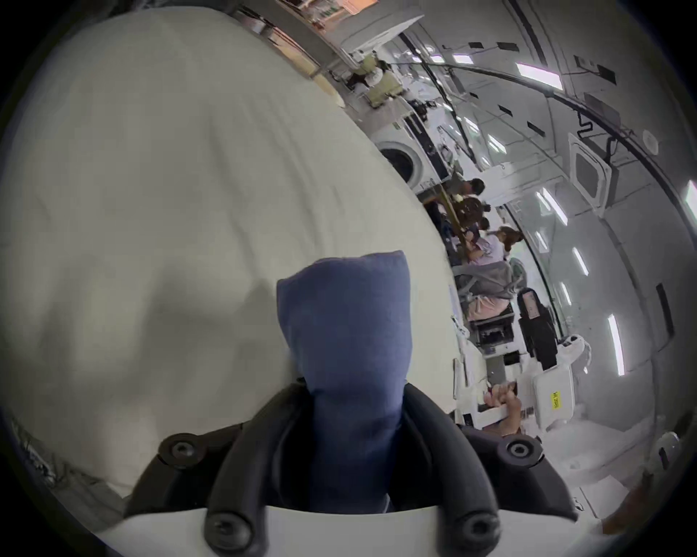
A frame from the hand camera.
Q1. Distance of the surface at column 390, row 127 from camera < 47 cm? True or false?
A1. false

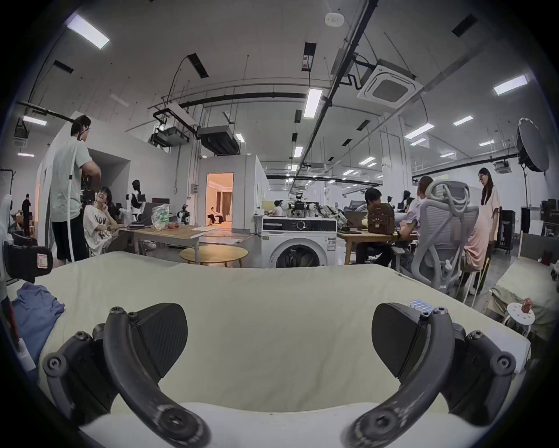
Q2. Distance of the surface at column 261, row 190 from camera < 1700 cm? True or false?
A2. true

